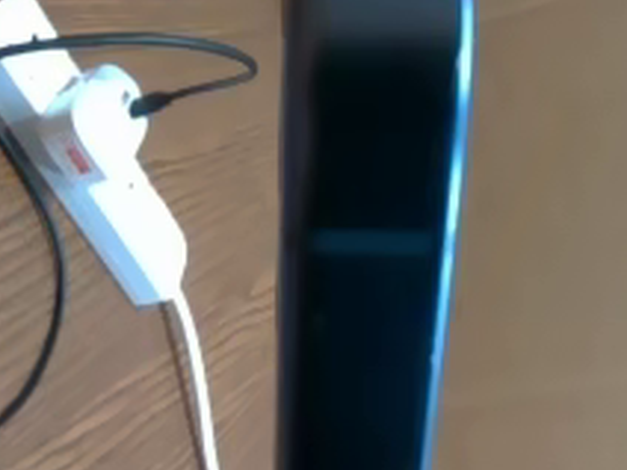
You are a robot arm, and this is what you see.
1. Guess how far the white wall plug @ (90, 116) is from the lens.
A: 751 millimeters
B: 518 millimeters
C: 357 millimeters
B: 518 millimeters
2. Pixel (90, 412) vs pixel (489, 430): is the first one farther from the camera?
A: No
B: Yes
A: No
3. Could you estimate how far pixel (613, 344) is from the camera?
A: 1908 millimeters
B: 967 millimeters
B: 967 millimeters
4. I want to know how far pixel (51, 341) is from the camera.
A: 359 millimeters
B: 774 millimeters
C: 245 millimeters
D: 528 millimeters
D: 528 millimeters
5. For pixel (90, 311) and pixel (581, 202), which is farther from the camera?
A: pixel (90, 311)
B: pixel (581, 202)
B: pixel (581, 202)
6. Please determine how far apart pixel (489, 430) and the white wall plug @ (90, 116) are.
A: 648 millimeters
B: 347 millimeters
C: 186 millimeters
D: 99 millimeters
A: 648 millimeters
